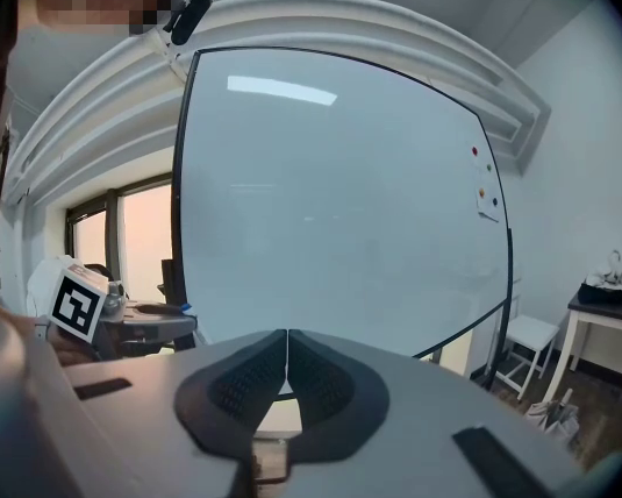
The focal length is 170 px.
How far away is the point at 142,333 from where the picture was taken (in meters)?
0.15

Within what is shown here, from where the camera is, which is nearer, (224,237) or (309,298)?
(224,237)

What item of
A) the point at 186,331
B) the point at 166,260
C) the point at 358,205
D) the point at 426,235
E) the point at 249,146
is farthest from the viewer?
the point at 426,235

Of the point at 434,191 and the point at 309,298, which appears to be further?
the point at 434,191

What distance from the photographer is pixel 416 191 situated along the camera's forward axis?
0.41 m

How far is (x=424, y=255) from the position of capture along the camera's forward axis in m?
0.41

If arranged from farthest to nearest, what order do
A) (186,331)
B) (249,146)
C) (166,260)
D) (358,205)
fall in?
1. (358,205)
2. (249,146)
3. (166,260)
4. (186,331)

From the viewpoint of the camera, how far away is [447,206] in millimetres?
442

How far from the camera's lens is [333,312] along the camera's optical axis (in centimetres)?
34.5

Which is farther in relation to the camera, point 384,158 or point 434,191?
point 434,191

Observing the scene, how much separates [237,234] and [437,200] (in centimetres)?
51.6

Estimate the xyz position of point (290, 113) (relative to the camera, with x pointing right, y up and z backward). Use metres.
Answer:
(-0.040, 0.298, -0.326)

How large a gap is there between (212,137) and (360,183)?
0.33m

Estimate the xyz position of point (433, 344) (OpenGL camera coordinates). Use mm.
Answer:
(356, -273, -422)

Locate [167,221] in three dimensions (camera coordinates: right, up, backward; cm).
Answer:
(-106.9, 20.6, -105.8)

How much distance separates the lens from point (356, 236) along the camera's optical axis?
1.181 feet

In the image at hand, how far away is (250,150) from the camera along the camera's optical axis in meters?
0.30

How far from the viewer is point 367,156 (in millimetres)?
373

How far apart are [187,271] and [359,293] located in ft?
1.12

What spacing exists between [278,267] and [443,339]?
53.1 centimetres

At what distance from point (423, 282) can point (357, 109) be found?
0.46m

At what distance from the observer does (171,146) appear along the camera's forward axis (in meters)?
0.71

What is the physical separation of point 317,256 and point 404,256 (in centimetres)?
21.3
